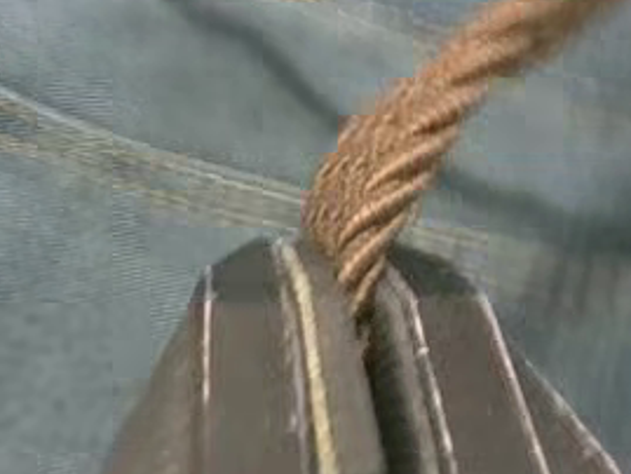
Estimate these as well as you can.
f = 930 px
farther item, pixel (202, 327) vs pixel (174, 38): pixel (174, 38)
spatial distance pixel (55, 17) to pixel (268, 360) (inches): 6
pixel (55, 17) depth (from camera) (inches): 8
